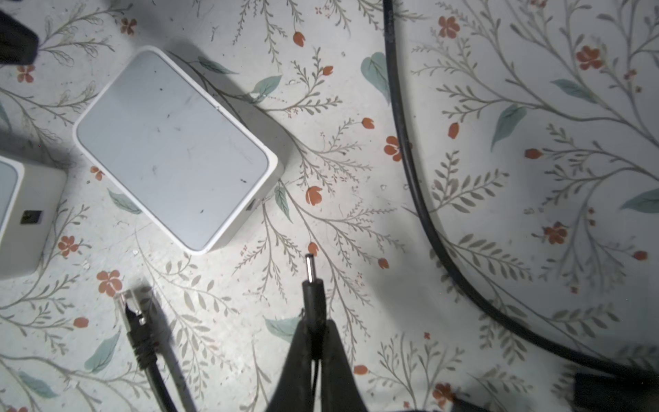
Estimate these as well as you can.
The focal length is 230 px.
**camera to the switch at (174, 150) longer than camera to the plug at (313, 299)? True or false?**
True

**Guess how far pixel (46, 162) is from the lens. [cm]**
That's 15.4cm.

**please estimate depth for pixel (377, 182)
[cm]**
Estimated at 14.6cm.

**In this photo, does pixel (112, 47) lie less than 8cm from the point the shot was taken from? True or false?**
False

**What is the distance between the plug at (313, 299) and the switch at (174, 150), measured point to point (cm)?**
About 10.9cm apart.

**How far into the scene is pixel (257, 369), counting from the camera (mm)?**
I'd estimate 142mm.

